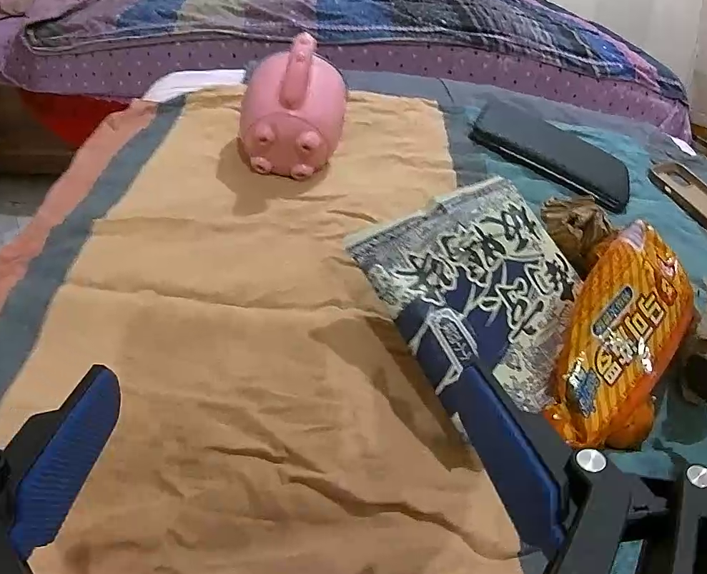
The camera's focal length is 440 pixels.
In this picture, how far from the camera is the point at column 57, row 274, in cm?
20.2
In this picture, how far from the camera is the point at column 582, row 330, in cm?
17.4
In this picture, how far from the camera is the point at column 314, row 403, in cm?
17.5
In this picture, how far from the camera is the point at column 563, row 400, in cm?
16.5
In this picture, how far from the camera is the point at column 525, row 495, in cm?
8.0
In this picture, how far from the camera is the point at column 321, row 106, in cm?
27.1
